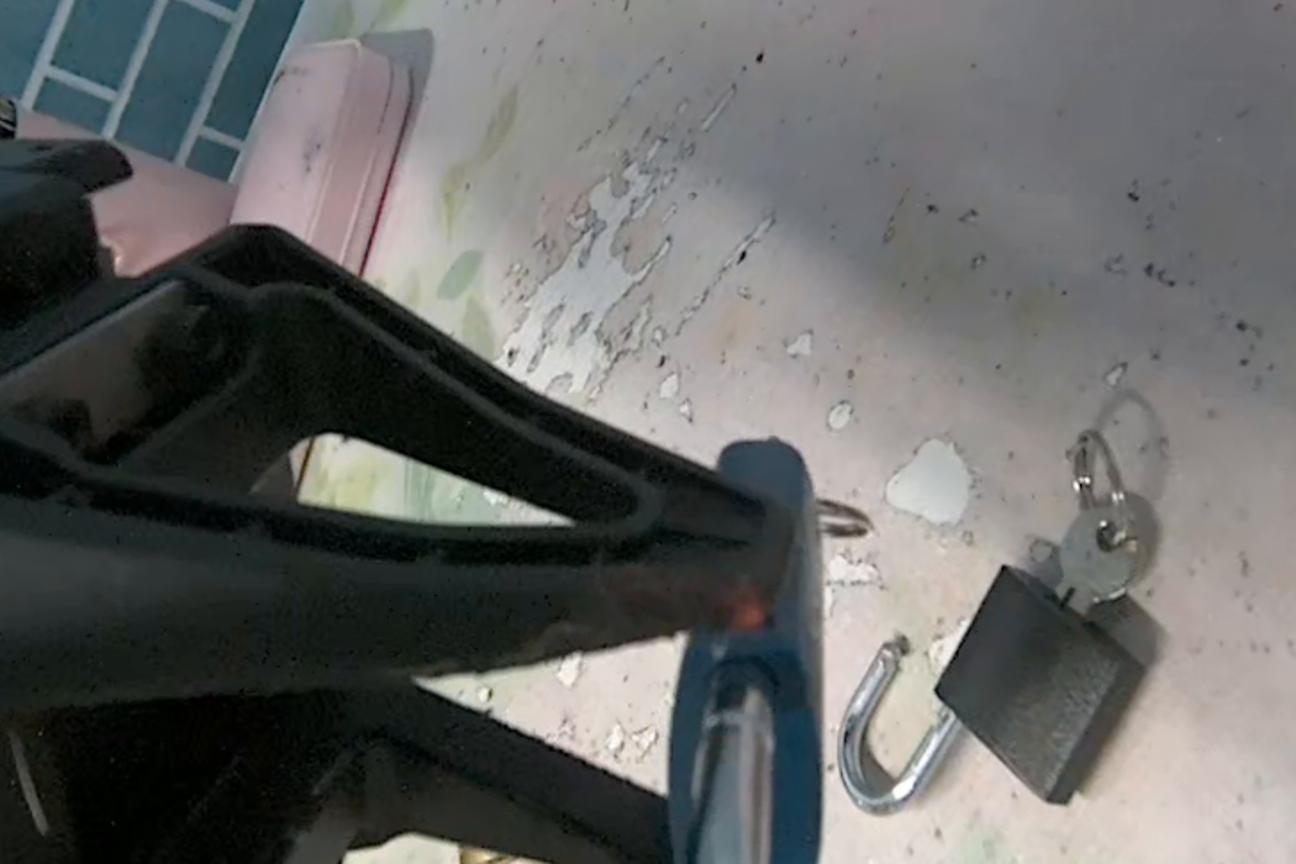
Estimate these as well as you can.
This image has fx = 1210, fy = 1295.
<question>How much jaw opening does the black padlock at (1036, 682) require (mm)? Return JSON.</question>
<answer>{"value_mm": 31}</answer>
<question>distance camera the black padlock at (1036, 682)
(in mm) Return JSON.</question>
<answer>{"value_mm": 222}</answer>
